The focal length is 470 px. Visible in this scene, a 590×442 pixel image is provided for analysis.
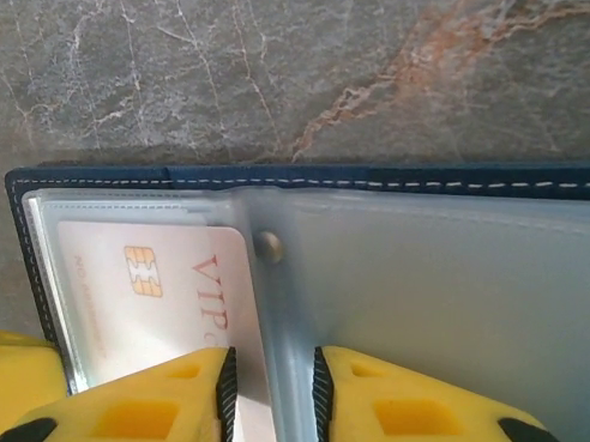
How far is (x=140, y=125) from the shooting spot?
0.103 metres

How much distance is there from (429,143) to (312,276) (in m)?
0.033

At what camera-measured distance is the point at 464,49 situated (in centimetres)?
7.0

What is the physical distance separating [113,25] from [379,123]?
6.2 centimetres

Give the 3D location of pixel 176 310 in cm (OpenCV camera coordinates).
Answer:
(-2.7, 2.0, 10.5)

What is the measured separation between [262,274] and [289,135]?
0.028 metres

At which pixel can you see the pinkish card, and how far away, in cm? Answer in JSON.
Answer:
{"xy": [155, 285], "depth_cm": 10.6}

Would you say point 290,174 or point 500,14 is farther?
point 290,174

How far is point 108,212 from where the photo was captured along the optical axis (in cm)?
10.7

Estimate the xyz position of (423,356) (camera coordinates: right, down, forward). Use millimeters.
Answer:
(23, 24, 87)

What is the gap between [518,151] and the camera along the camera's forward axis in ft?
0.234

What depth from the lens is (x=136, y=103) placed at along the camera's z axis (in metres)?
0.101

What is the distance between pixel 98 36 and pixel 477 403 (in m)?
0.102

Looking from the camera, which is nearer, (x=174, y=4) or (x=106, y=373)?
(x=174, y=4)

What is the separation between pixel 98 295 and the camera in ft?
0.383

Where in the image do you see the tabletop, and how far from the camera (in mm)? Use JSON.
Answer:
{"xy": [365, 28], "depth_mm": 75}

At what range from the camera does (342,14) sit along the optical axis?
7.6cm

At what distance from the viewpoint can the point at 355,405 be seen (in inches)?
2.73

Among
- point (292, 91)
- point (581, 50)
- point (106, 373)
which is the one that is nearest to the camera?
point (581, 50)
